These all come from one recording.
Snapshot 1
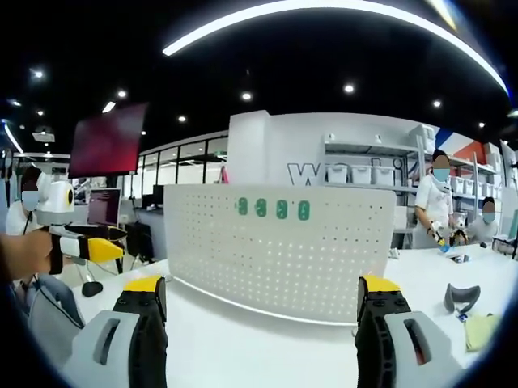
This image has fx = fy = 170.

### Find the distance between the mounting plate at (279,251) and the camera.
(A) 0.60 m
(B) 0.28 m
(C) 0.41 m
(C)

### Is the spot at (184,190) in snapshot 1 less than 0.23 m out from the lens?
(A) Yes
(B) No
(B)

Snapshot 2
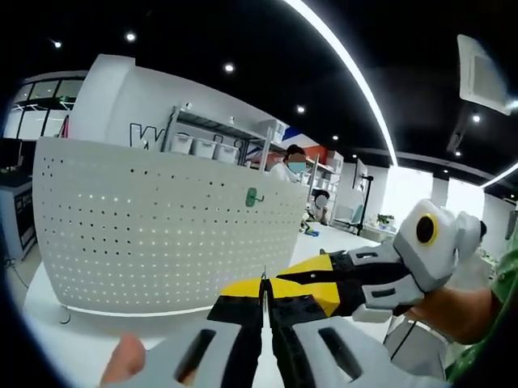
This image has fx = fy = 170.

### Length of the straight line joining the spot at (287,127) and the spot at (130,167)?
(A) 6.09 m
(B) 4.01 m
(B)

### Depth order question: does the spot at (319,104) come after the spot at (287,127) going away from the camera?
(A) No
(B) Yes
(A)

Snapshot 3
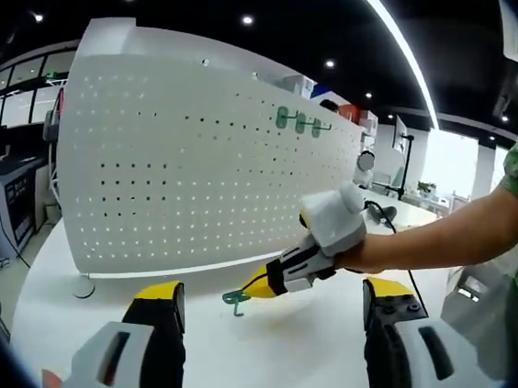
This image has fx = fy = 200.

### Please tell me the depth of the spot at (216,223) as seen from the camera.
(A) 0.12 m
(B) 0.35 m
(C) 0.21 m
(B)

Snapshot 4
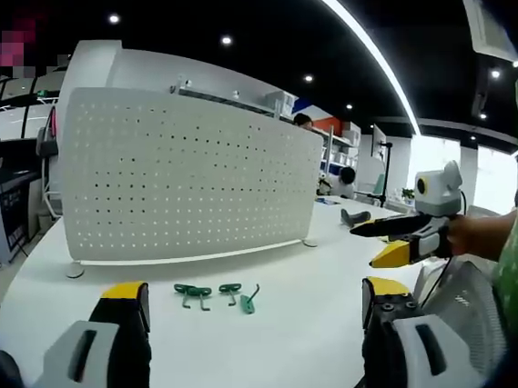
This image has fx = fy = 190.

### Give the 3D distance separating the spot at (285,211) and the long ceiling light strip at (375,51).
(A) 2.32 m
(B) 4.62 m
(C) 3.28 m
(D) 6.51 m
(A)

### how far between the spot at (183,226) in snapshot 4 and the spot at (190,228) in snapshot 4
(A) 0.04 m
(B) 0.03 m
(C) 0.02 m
(C)

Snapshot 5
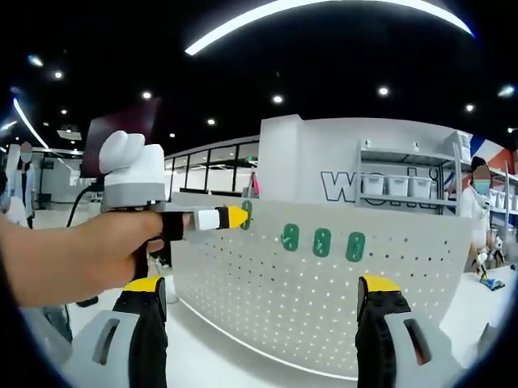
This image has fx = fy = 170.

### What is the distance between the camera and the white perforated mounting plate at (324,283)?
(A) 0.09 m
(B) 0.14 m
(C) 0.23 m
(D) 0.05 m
(C)

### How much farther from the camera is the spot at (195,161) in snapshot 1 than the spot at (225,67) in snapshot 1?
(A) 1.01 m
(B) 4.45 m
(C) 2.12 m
(C)

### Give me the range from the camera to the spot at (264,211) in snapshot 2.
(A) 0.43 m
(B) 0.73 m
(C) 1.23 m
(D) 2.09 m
(A)

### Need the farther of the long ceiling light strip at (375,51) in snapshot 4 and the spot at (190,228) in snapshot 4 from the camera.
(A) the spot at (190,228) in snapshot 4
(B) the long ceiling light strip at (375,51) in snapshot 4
(B)

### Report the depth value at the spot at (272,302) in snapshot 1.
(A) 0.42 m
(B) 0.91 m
(A)

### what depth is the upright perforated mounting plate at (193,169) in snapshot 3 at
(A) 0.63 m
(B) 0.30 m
(B)

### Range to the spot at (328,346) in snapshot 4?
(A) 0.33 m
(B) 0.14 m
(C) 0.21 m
(C)

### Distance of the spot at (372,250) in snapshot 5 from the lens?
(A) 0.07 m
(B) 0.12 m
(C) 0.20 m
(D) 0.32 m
(C)

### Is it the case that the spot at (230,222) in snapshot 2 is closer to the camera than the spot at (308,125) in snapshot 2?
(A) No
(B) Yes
(B)

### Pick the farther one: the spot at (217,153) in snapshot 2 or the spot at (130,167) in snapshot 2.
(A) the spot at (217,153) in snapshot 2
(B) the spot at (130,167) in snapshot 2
(A)

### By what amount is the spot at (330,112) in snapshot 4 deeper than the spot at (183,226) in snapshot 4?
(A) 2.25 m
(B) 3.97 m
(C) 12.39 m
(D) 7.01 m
(B)

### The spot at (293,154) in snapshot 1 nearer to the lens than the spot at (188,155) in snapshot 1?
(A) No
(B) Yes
(B)

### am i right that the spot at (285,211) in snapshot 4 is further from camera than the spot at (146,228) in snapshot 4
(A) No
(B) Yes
(B)

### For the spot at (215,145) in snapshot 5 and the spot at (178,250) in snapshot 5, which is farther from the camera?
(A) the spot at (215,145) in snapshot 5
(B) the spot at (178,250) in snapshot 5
(A)

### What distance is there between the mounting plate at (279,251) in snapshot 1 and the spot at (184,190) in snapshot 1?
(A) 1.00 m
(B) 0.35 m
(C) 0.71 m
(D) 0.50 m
(B)

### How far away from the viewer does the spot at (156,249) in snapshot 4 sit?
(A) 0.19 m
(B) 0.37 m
(B)

